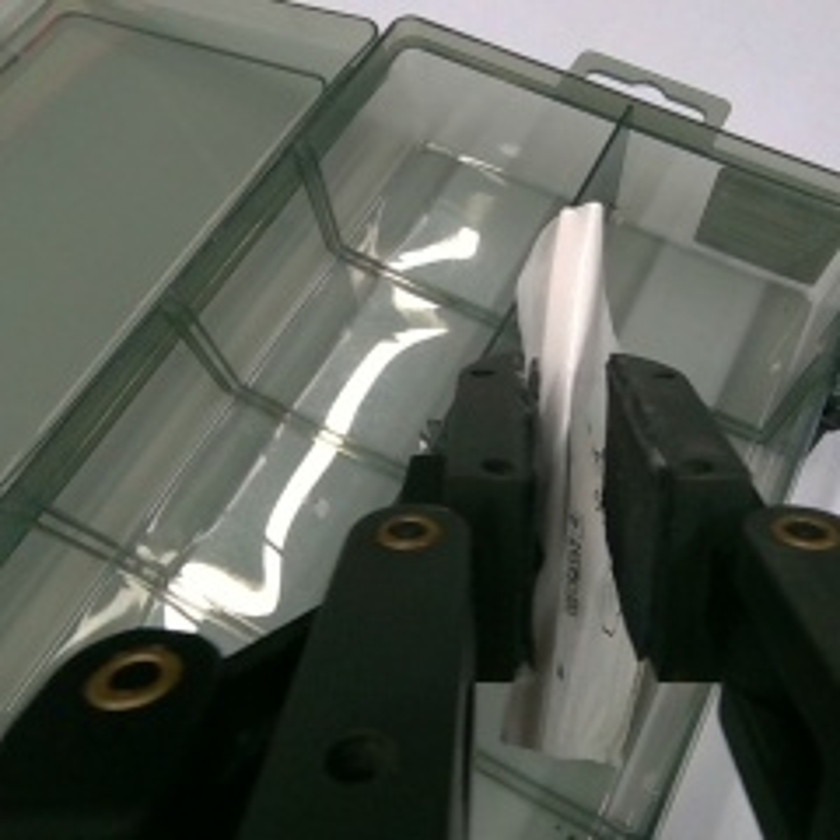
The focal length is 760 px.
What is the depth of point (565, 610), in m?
0.10
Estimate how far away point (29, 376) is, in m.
0.19
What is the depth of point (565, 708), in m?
0.10
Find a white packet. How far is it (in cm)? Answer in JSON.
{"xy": [572, 698], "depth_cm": 10.4}
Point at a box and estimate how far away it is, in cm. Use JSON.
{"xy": [155, 236], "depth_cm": 20.7}
